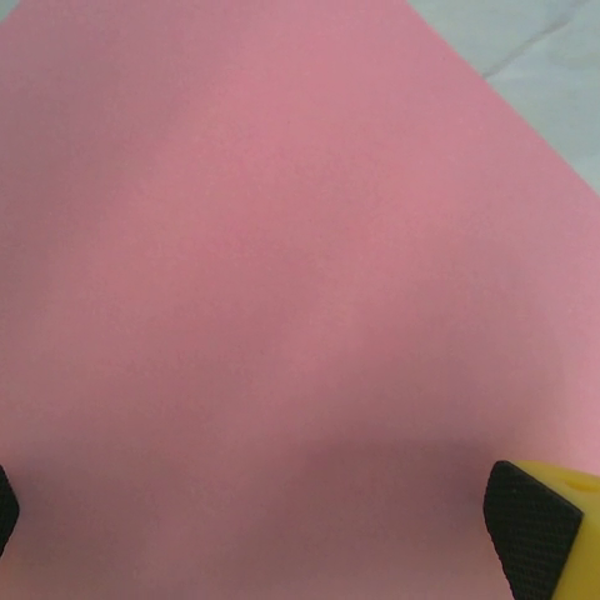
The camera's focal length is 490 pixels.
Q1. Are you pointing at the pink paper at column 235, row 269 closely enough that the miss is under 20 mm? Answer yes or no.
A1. no

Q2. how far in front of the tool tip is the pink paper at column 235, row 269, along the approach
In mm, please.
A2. approximately 17 mm

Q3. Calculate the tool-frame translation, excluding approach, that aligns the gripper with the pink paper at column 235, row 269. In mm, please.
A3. 2 mm to the left, then 37 mm up

